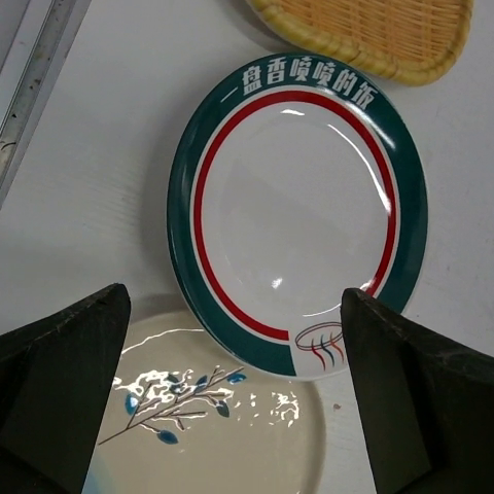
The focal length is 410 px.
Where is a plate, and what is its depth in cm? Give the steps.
Pixel: (297, 195)
Opposite edges: (297, 54), (297, 377)
Size in the image = 377 - 54 = 323 px
Actual size ≈ 19.3 cm
Depth = focal length * actual size / size in the image = 410 * 19.3 / 323 = 24.5 cm
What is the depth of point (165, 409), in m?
0.233
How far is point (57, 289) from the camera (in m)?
0.210
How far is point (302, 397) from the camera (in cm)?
27.8
